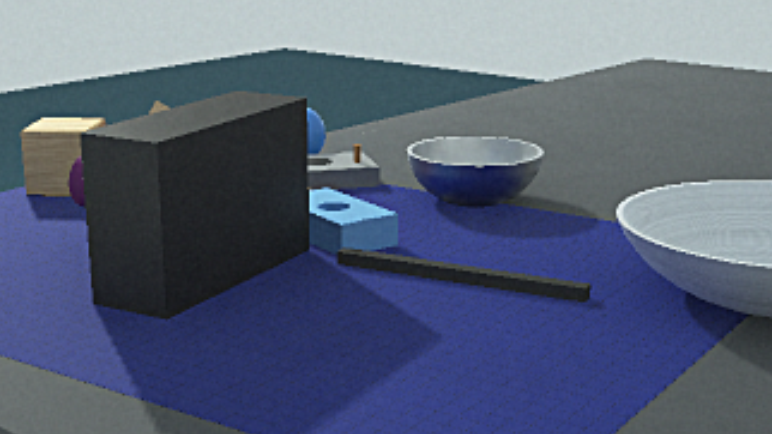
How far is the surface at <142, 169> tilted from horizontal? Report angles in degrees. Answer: 90
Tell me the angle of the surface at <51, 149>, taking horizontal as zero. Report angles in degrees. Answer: 90
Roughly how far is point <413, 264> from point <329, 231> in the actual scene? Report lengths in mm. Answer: 66
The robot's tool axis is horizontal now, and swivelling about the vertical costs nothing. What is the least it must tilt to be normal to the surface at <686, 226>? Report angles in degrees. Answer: 45
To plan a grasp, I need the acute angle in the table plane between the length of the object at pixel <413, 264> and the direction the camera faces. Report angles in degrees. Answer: 64
